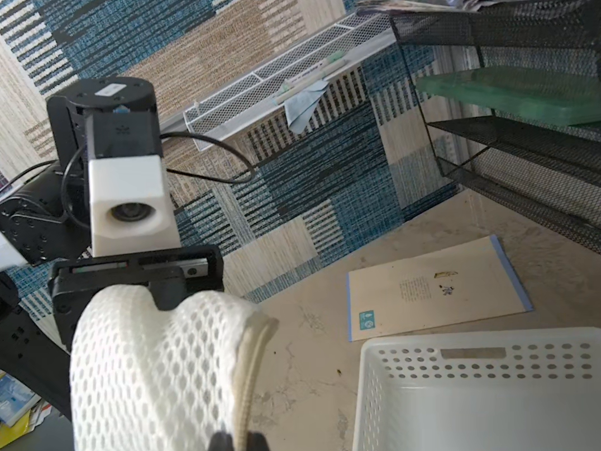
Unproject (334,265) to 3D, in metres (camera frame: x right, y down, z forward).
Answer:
(0.066, 0.080, 0.824)

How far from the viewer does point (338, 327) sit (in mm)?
689

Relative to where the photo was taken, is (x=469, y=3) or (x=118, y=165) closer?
(x=118, y=165)

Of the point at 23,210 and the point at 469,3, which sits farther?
the point at 469,3

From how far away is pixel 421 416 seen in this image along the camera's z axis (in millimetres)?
516

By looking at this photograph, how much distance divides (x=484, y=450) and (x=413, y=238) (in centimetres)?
40.3

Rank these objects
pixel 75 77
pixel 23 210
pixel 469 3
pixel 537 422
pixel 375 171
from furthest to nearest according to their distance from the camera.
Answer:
pixel 375 171 → pixel 75 77 → pixel 537 422 → pixel 469 3 → pixel 23 210

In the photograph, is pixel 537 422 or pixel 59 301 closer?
pixel 59 301

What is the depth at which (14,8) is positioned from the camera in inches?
21.23

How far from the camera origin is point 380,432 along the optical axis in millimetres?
502

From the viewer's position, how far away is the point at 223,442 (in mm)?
83

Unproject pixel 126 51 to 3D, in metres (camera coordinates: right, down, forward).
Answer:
(-0.299, -0.277, 0.614)

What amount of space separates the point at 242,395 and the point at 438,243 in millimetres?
725

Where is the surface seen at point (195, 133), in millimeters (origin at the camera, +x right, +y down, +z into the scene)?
(-181, -145, 624)

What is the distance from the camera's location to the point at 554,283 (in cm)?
61.2

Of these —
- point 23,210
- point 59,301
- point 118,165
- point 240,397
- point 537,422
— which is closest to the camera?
point 240,397

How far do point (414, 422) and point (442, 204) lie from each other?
457mm

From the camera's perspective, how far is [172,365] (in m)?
0.10

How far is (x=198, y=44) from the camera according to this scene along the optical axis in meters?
0.65

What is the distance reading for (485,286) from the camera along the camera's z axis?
0.64 metres

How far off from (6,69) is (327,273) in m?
0.69

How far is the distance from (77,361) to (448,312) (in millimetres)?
602

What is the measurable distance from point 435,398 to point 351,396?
0.11 m
